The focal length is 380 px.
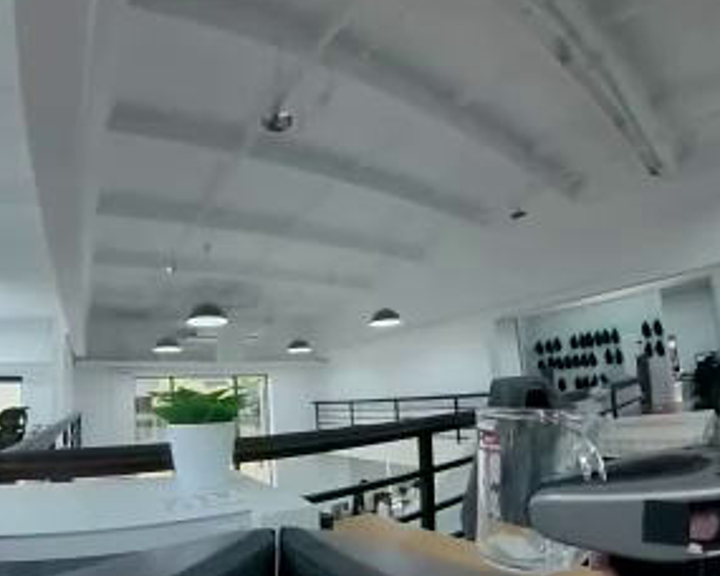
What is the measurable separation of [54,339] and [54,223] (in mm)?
4265

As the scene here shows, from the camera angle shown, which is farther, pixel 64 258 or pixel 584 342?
pixel 584 342

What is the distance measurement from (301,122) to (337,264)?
3760mm

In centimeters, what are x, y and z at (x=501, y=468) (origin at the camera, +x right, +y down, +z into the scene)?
(8.3, 9.9, 20.2)

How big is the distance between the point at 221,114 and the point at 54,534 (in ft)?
13.34

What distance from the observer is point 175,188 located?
451.4 cm

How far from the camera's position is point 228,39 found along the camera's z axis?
2.78m

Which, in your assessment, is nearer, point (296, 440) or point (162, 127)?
point (296, 440)

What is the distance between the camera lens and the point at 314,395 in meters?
7.07

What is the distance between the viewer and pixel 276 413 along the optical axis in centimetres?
676.1

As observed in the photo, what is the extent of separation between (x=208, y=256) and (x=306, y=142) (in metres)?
2.96

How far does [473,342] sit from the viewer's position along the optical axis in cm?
728.8

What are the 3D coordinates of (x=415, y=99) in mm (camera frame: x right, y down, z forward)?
(547, -1737, 3498)

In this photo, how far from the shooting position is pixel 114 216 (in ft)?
14.35

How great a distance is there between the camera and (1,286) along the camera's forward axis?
420.7 centimetres

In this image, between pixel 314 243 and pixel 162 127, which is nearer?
pixel 162 127

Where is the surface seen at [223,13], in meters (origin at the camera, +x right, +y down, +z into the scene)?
(-0.867, -1.987, 2.366)

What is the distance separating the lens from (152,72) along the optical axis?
286.3cm

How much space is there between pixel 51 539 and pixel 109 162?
15.009 ft

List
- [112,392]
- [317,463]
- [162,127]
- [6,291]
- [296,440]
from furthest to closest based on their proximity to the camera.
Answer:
[317,463]
[112,392]
[6,291]
[162,127]
[296,440]

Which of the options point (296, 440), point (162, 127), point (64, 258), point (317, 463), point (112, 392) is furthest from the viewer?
point (317, 463)

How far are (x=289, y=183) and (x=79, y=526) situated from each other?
4.92 m

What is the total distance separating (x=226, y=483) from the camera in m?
0.52
